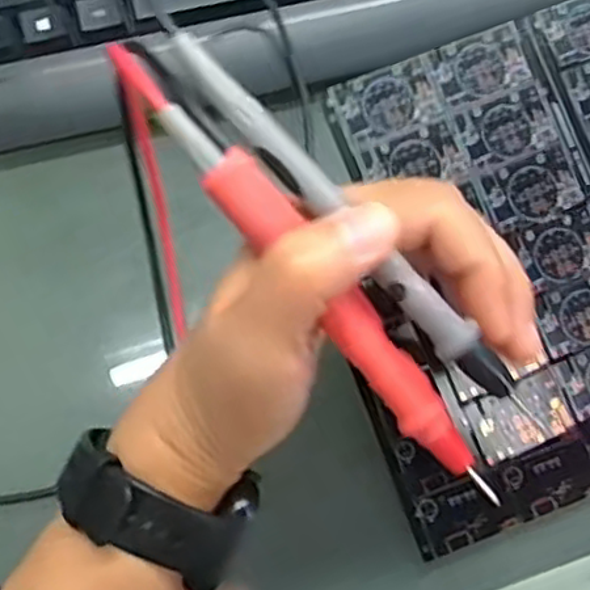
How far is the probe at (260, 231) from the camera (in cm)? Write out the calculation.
Opposite edges: (139, 50), (483, 496)
Actual size ≈ 15.5 cm
Size in the image = √((483 − 139)² + (496 − 50)²) = 563 px
Focal length ≈ 820 px
Depth = focal length × actual size / size in the image = 820 × 15.5 / 563 = 22.6 cm
